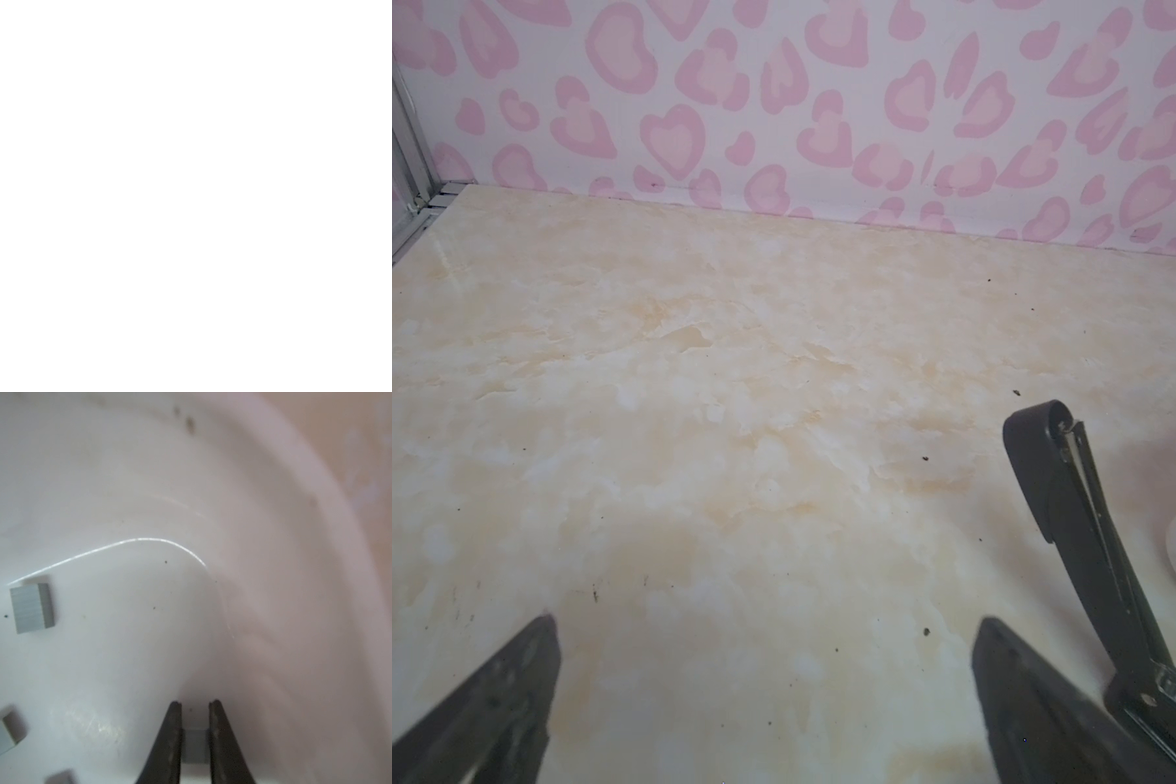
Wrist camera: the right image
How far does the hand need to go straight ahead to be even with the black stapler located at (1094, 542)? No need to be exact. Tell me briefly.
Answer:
The black stapler located at (1094, 542) is 92 mm ahead.
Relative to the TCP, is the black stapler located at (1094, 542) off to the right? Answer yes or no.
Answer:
yes
